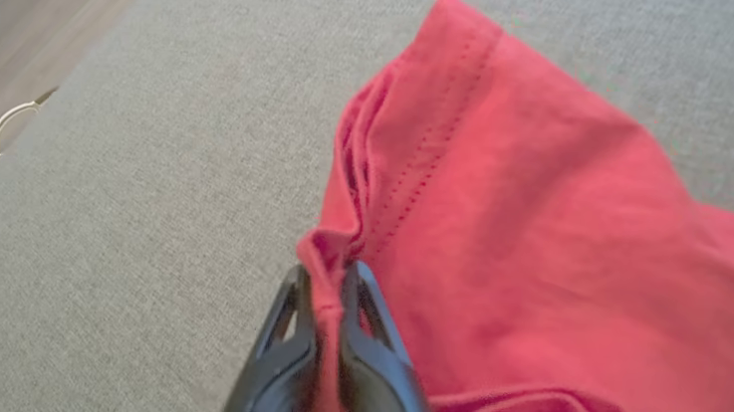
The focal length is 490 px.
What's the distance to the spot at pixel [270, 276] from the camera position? 210 mm.
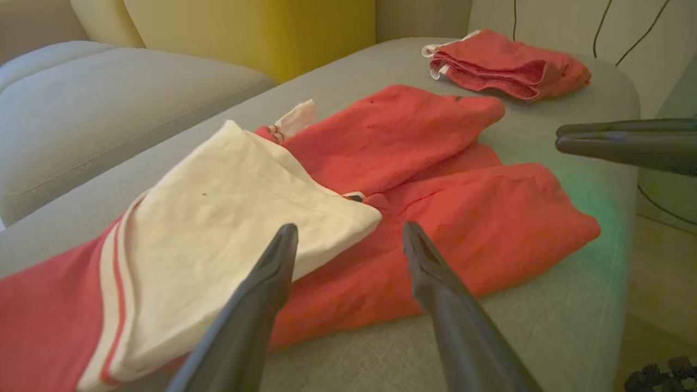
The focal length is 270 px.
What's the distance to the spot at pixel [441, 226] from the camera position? 156 mm.
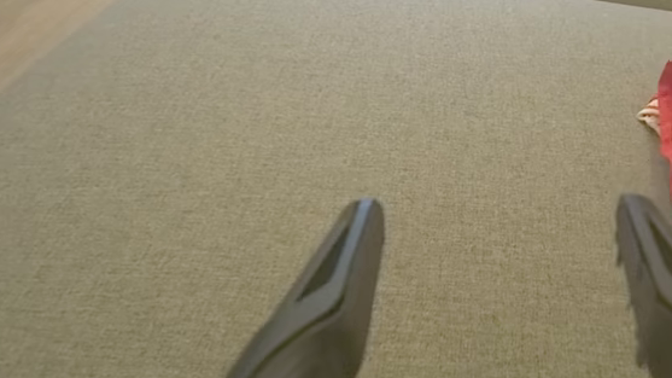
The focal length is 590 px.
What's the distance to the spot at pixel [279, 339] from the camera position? 80 mm.
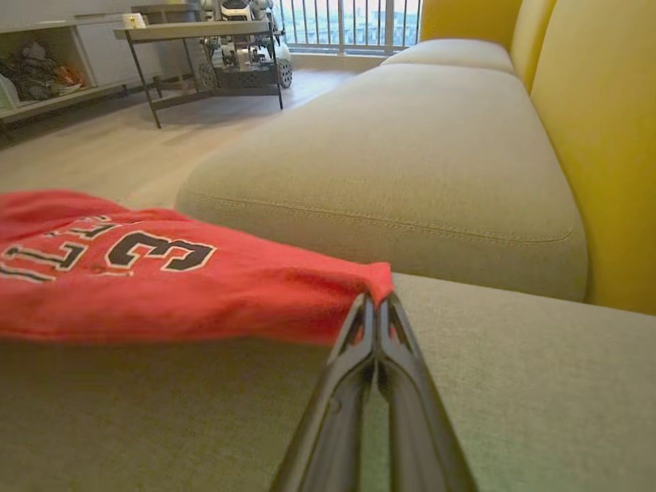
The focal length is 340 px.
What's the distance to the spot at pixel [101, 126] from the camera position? 2038 mm.
